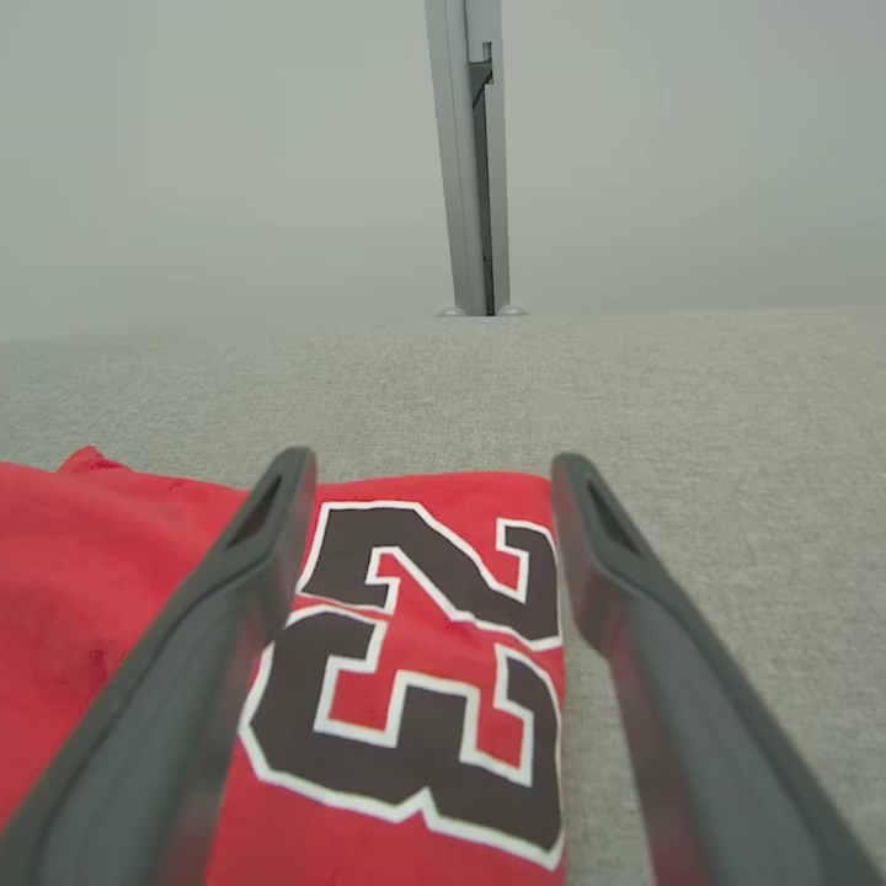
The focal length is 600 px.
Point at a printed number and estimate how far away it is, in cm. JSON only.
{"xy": [396, 770], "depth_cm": 12.1}
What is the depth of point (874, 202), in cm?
56.5
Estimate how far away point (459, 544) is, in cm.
17.0
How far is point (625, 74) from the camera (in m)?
0.54
